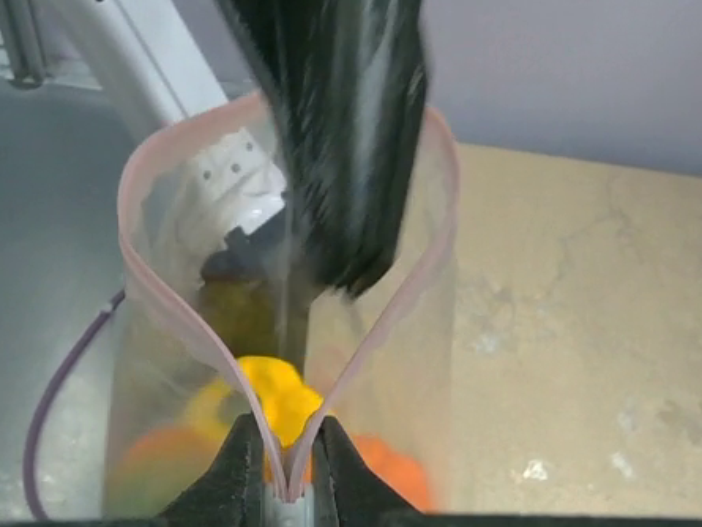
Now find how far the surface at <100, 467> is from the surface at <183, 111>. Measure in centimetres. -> 25.0
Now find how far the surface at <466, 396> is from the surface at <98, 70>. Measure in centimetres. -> 35.5
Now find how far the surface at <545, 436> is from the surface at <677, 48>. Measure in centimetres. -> 38.2
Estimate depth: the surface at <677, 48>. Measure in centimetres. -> 65.6
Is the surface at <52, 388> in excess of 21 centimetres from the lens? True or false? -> true
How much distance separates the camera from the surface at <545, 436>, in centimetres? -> 53.3
